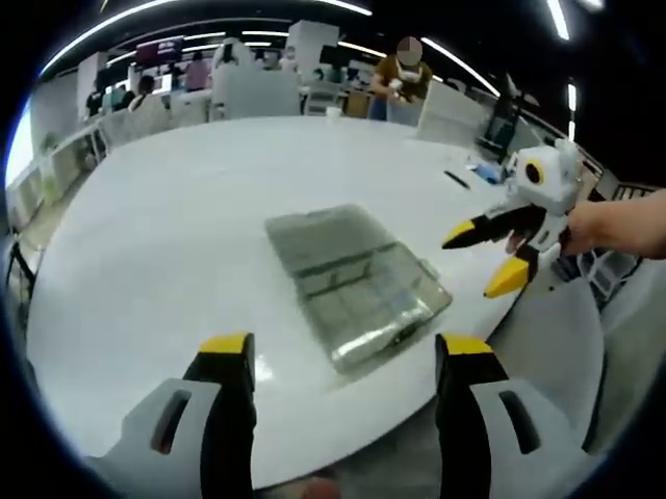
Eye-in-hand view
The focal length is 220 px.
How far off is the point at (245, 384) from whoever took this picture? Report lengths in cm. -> 6.7 centimetres.
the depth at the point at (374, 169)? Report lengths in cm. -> 60.7 centimetres.
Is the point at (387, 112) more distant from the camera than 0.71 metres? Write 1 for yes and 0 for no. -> 1
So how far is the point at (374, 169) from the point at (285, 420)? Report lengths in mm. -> 606 millimetres.
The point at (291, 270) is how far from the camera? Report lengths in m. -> 0.253 metres.
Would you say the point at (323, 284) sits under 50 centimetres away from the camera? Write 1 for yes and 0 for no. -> 1
